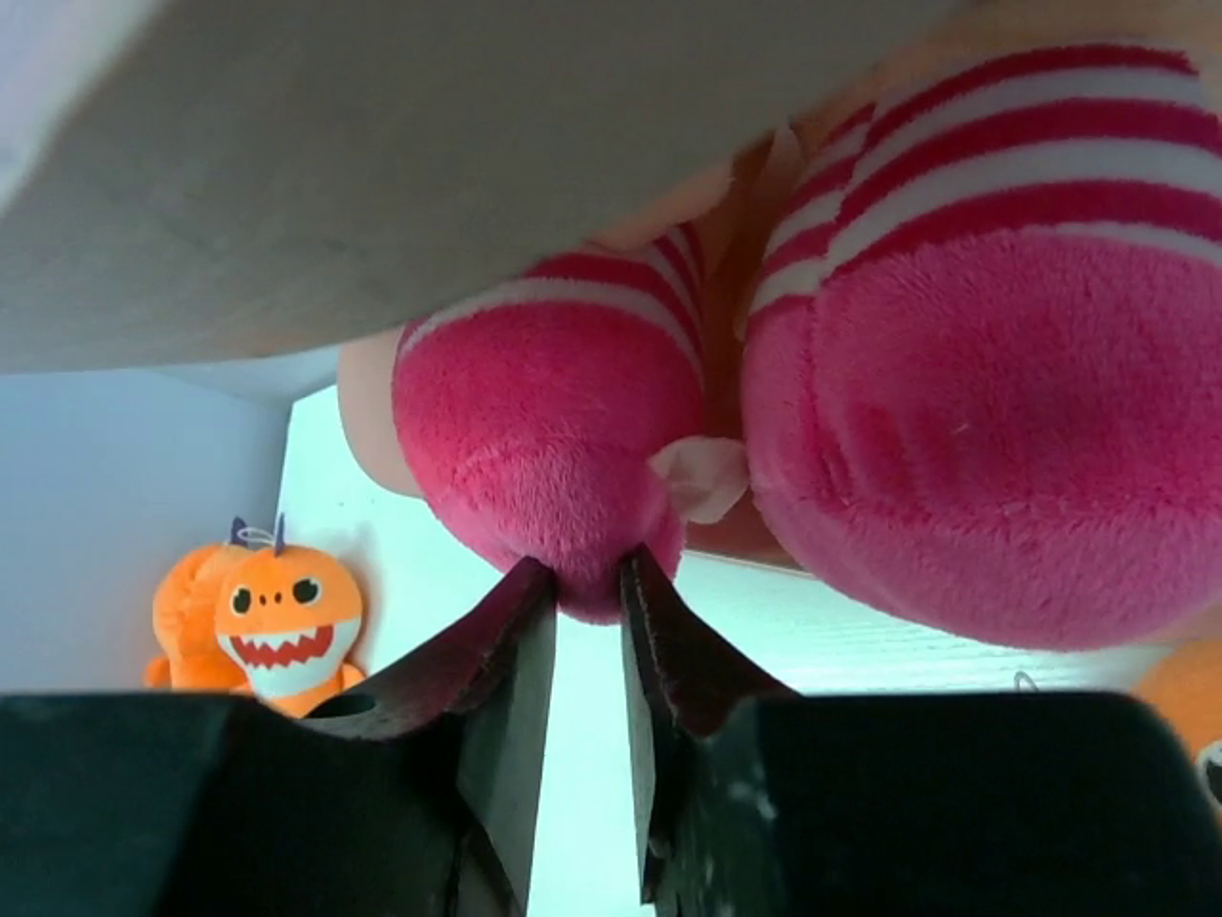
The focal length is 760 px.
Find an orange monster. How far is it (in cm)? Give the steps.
Location: (291, 606)
Edge pixels: (247, 675), (348, 571)
Size in pixels = sqrt((348 - 247)**2 + (675 - 571)**2) = 145 px
Actual size ~ 11.0 cm
Distance = focal length * actual size / size in pixels = 760 * 11.0 / 145 = 57.7 cm
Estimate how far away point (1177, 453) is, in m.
0.083
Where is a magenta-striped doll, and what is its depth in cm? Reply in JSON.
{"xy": [982, 377], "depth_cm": 9.0}
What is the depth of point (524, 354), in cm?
13.1
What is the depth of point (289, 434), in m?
0.819
